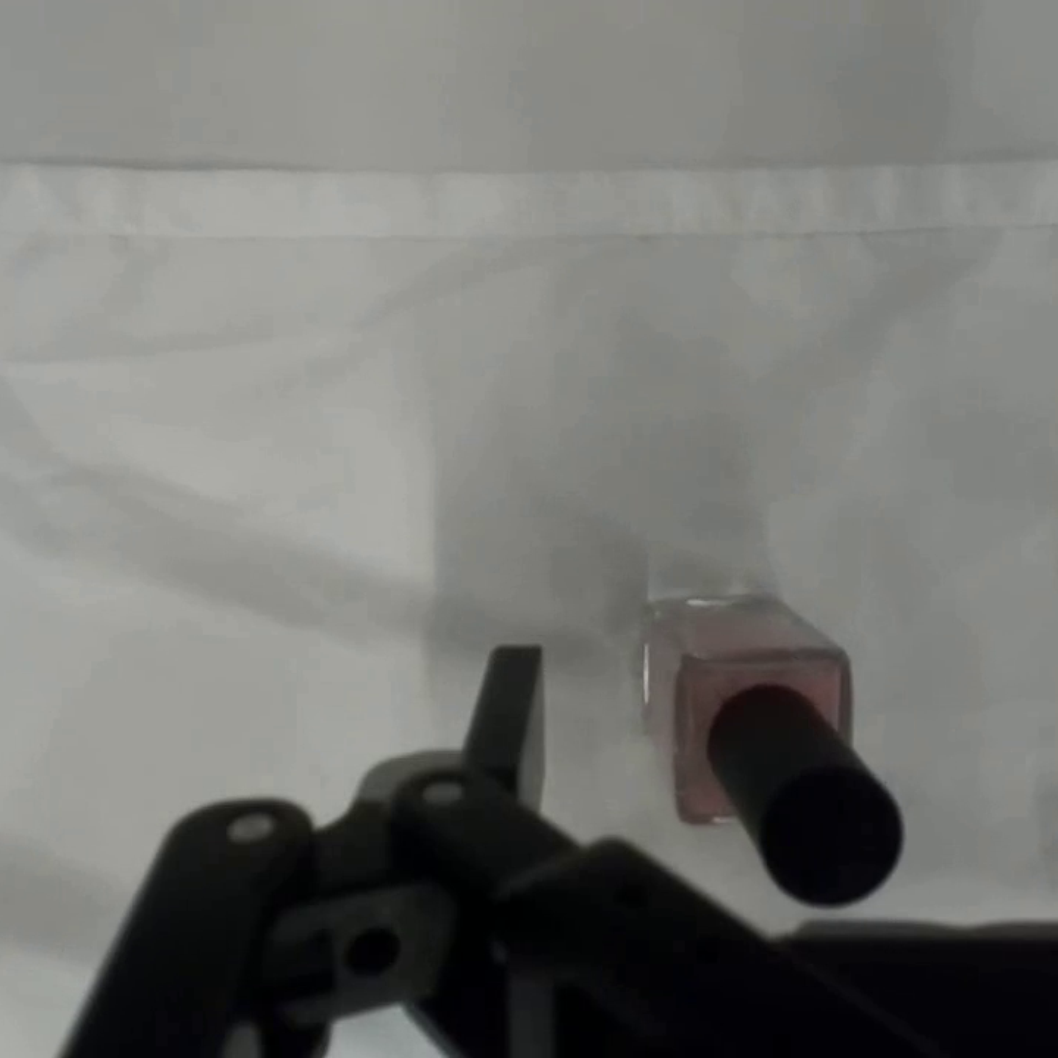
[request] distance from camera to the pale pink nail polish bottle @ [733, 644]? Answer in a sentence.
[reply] The distance from the camera to the pale pink nail polish bottle @ [733, 644] is 16.7 cm.
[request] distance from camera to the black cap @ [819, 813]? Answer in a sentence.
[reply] The distance from the camera to the black cap @ [819, 813] is 12.8 cm.
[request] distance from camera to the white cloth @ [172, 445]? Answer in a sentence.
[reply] The distance from the camera to the white cloth @ [172, 445] is 19.0 cm.
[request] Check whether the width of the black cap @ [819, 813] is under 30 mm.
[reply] yes
